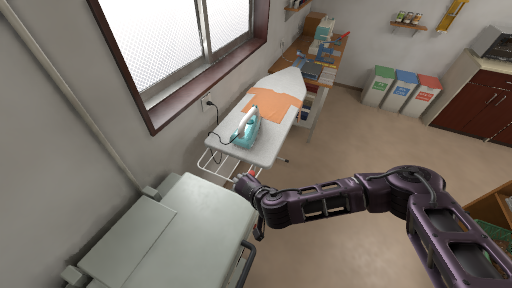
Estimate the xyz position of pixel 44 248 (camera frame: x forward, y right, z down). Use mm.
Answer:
(544, -596, 295)

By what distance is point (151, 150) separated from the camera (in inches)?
31.47

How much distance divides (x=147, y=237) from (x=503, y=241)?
7.961 ft

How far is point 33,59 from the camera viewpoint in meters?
0.405

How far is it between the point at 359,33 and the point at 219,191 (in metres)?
3.004

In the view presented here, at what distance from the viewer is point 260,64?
1.635m

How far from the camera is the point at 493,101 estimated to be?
2126mm

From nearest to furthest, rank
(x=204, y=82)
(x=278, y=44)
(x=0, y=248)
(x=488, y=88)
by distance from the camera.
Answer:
1. (x=0, y=248)
2. (x=204, y=82)
3. (x=278, y=44)
4. (x=488, y=88)

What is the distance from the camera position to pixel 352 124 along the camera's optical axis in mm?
2560

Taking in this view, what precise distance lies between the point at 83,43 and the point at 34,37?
0.290 feet

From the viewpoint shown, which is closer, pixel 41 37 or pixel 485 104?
pixel 41 37

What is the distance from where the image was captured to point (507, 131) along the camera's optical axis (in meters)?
2.252

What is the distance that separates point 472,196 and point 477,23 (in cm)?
193.2

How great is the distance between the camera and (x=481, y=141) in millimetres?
2451

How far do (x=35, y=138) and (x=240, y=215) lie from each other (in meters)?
0.594

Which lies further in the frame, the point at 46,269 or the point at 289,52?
the point at 289,52

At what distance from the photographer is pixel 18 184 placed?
0.448m

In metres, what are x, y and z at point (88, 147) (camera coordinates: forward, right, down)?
(0.565, -0.490, 0.010)

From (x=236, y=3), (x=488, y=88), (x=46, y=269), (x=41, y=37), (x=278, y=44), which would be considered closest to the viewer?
(x=41, y=37)

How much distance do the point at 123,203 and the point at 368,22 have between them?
10.703 feet

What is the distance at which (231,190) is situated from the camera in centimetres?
80.4

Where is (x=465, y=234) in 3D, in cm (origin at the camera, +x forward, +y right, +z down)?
(24.8, 26.9, 11.6)

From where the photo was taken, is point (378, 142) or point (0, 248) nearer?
point (0, 248)
